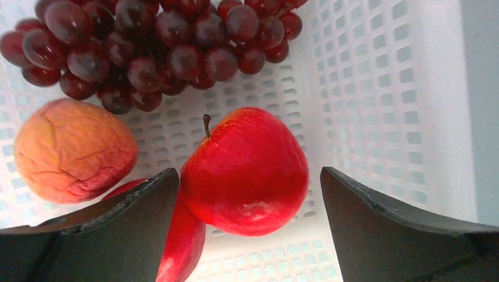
How far is the fingertip position from the glossy red fruit at pixel (42,77)?
[1] 8.5 cm
[2] 42.3 cm
[3] 24.8 cm
[4] 14.5 cm
Answer:
[4] 14.5 cm
